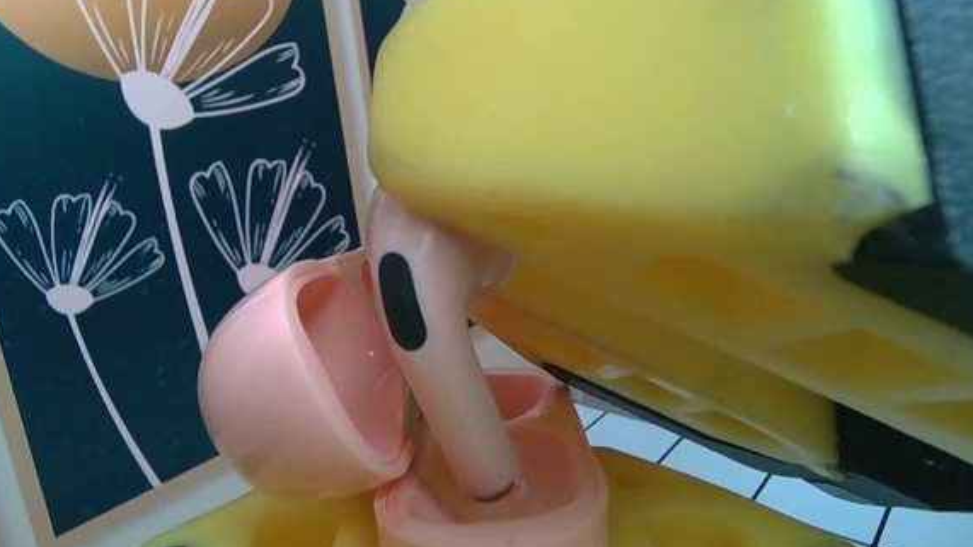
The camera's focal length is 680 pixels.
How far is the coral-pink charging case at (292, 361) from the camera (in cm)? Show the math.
Real span ≈ 2.1 cm
Endpoints: (268, 281), (333, 496)
Apparent span = √((333 − 268)² + (496 − 281)²) = 225 px
Distance from the camera = focal length × real span ÷ apparent span = 680 × 2.1 ÷ 225 = 6.3 cm
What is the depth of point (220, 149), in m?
0.559
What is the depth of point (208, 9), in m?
0.545
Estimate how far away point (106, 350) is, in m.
0.499
